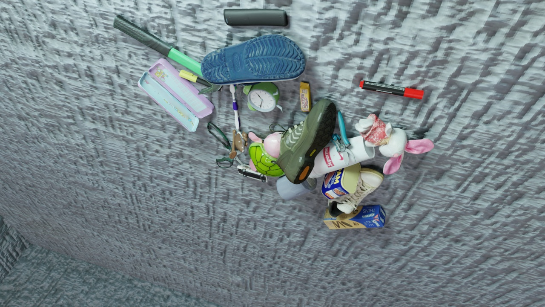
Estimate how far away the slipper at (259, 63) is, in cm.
94.3
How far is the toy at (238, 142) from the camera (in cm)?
120.0
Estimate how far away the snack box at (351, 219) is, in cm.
135.2
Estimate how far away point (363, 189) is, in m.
1.173
